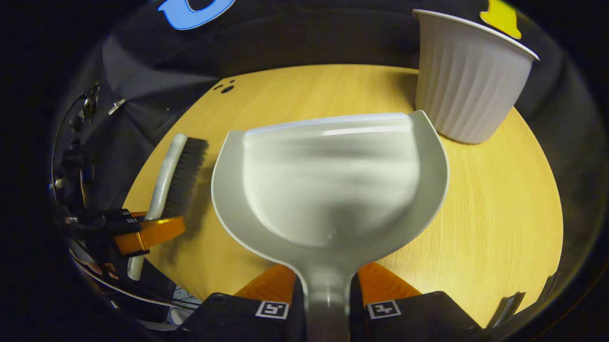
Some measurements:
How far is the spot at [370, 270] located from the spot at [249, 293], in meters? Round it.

0.08 m

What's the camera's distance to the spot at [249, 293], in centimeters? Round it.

8 cm

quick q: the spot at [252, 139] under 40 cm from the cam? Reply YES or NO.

YES

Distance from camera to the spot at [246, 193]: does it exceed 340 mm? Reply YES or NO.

NO

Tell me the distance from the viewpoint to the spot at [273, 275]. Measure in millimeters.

102 mm

